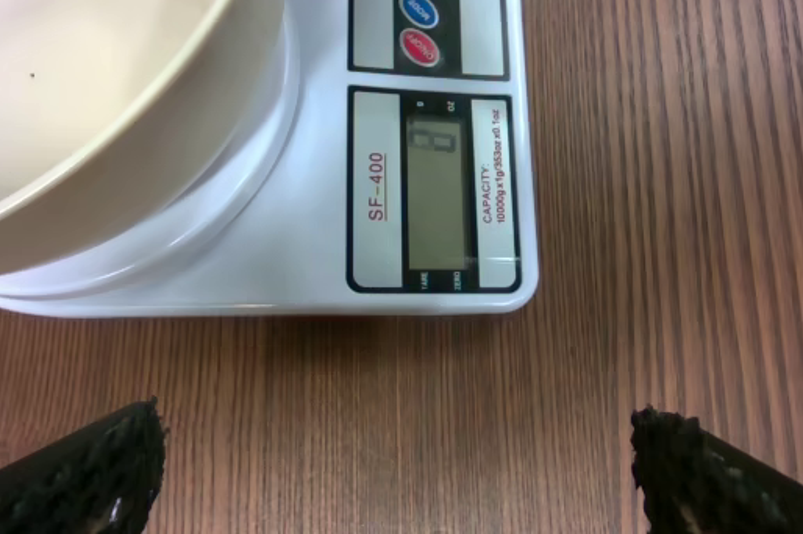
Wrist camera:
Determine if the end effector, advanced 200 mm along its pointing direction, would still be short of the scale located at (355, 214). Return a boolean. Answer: False
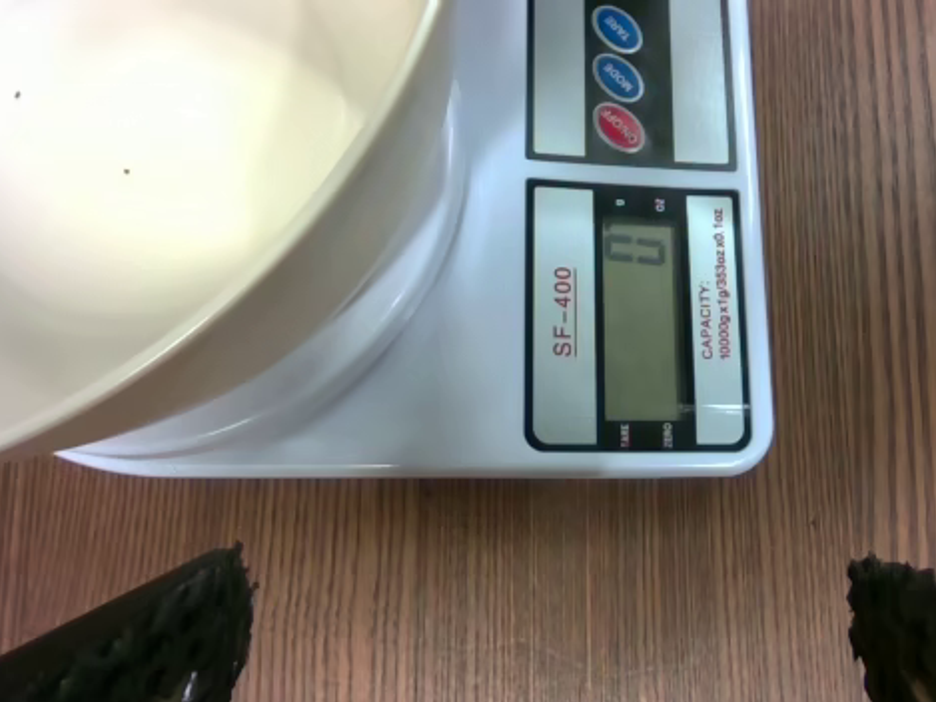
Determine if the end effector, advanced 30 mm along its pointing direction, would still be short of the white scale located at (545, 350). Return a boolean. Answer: True
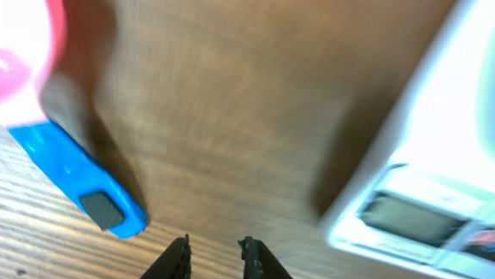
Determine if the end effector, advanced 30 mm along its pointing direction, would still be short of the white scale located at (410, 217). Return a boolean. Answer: True
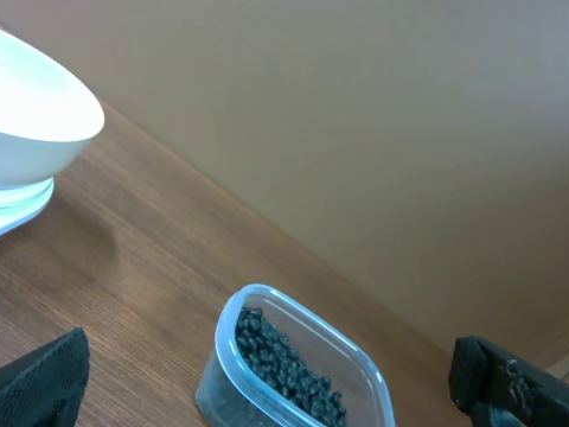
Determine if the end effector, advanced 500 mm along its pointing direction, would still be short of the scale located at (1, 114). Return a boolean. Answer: False
